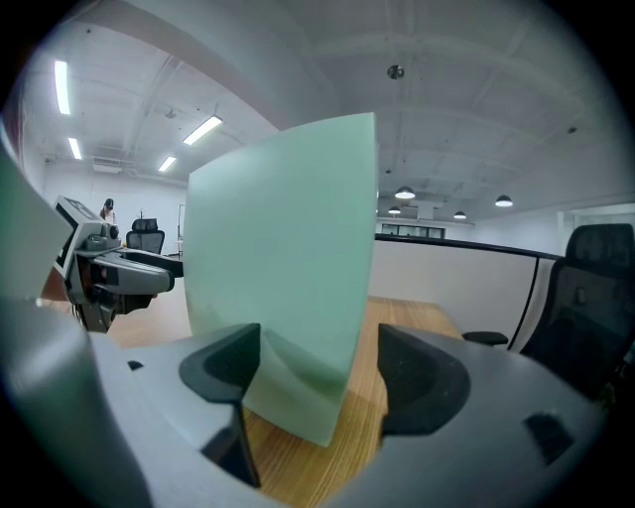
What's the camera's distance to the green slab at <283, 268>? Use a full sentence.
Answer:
Seen from the camera, the green slab at <283, 268> lies at a depth of 8.7 cm.
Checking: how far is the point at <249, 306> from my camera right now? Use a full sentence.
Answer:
The image puts the point at <249, 306> at a depth of 9.9 cm.
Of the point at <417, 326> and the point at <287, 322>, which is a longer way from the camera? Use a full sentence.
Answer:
When the point at <417, 326> and the point at <287, 322> are compared by camera distance, the farther is the point at <417, 326>.
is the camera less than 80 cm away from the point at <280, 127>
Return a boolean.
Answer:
false
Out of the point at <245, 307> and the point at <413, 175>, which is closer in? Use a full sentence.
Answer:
Between the point at <413, 175> and the point at <245, 307>, the nearer to the camera turns out to be the point at <245, 307>.
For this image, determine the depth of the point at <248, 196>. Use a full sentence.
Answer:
The distance from the camera to the point at <248, 196> is 9.7 cm.
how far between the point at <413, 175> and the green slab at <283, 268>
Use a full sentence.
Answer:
The direct distance between the point at <413, 175> and the green slab at <283, 268> works out to 533.8 cm.
